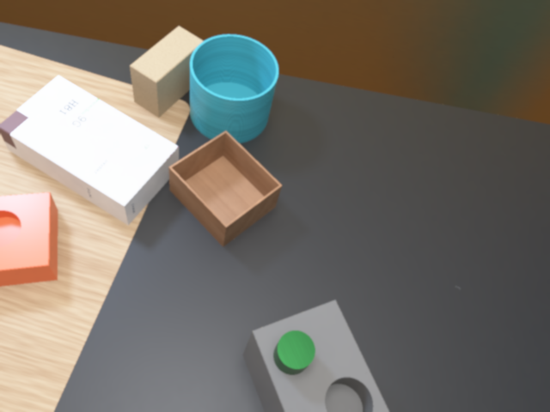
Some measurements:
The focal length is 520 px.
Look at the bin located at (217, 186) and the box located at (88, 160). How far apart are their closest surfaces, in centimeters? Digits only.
0.7
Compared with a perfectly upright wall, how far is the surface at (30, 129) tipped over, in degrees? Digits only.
90
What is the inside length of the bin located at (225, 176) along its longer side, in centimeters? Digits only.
6.9
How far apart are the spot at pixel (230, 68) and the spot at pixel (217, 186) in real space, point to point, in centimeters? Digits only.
12.6
